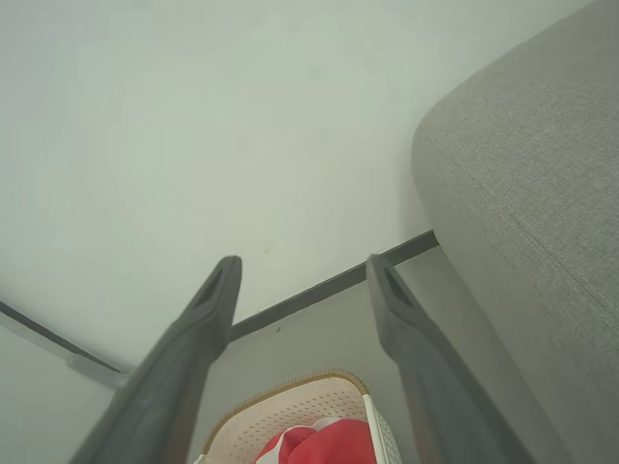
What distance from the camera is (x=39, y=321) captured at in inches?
32.35

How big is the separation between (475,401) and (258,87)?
536 millimetres

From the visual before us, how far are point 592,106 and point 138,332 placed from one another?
98.6 cm

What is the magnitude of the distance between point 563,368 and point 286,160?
48.9 cm

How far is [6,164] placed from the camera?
1.894ft

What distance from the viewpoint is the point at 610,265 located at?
176 millimetres

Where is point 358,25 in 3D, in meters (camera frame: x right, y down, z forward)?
(0.070, -0.292, 0.466)

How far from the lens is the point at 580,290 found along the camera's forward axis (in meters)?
0.19

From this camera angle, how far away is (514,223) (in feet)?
0.81

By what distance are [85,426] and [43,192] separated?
1.930ft

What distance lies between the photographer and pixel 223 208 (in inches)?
25.10

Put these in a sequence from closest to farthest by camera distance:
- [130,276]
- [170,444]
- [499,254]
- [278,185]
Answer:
[170,444], [499,254], [278,185], [130,276]

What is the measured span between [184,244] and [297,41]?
0.45 m

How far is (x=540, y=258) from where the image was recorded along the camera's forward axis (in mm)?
219

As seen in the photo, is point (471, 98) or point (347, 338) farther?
point (347, 338)

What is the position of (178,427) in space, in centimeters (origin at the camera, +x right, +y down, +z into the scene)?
(-2.7, 4.0, 6.3)

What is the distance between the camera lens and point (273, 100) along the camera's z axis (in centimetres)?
52.6

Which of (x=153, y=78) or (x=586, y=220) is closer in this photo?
(x=586, y=220)

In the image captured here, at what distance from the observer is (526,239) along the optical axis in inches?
9.20

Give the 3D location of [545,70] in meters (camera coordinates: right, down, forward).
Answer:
(0.235, -0.161, 0.314)

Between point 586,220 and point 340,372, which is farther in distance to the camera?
point 340,372

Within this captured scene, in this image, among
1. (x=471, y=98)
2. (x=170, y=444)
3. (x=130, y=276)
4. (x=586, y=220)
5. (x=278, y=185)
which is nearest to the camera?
(x=170, y=444)

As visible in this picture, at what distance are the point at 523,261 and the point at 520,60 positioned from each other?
0.27 metres
